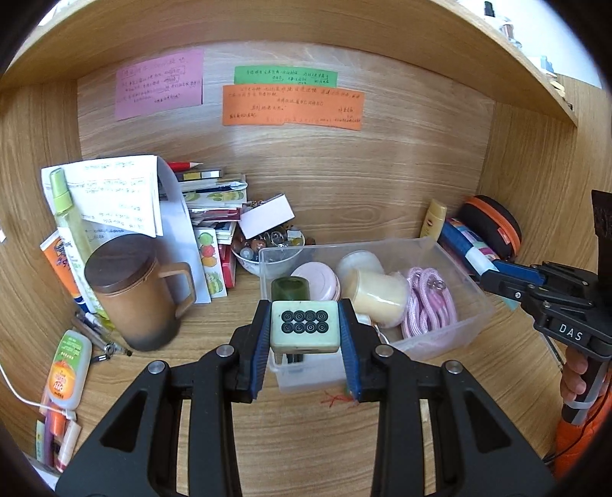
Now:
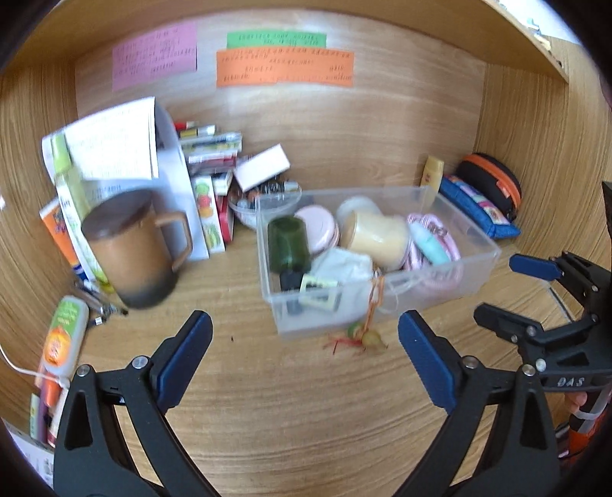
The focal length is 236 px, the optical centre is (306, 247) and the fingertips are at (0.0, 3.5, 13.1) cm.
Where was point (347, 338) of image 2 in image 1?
[343, 396]
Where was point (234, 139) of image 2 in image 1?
[238, 188]
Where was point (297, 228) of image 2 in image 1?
[300, 286]
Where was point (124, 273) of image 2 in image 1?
[129, 321]
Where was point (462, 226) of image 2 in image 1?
[460, 280]
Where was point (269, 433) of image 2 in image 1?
[270, 475]
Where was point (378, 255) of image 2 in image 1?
[376, 314]
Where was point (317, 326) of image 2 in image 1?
[315, 383]
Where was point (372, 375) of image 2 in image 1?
[365, 426]
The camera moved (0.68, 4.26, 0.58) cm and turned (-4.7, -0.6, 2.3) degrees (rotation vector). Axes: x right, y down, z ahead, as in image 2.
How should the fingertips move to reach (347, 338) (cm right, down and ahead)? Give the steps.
Match in image 1: (343, 396)
Lens distortion: too large to triangulate
Depth ≈ 21.4 cm
Right of the camera ≈ 4.0 cm
Down from the camera ≈ 8.8 cm
Offset = (right, down, depth) - fingertips = (4.0, 8.8, 21.4) - (0.0, 3.5, 13.1) = (4.0, 5.3, 8.3) cm
Between the fingers? no
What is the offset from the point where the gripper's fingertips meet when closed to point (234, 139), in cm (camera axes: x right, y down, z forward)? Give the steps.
Match in image 1: (238, 188)
Lens distortion: too large to triangulate
Depth ≈ 26.9 cm
Right of the camera ≈ -9.2 cm
Down from the camera ≈ -13.8 cm
Offset = (right, down, depth) - fingertips = (-9.2, -13.8, 26.9) - (0.0, 3.5, 13.1) = (-9.2, -17.3, 13.8) cm
Between the fingers? no
